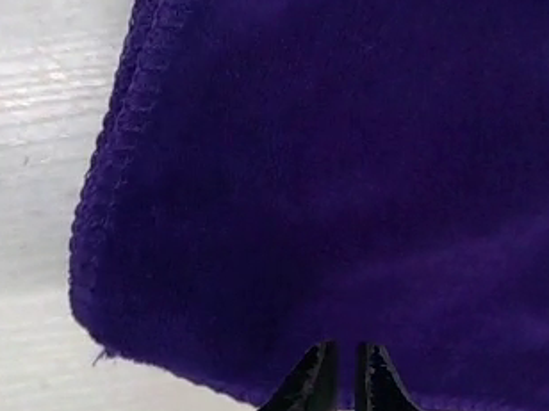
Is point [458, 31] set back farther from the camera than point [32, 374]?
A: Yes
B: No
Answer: B
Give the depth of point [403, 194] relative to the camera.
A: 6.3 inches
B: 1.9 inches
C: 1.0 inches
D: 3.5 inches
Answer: A
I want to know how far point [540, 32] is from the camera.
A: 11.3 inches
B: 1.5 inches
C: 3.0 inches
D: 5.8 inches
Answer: D
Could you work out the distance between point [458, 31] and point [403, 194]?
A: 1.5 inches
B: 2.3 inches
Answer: A
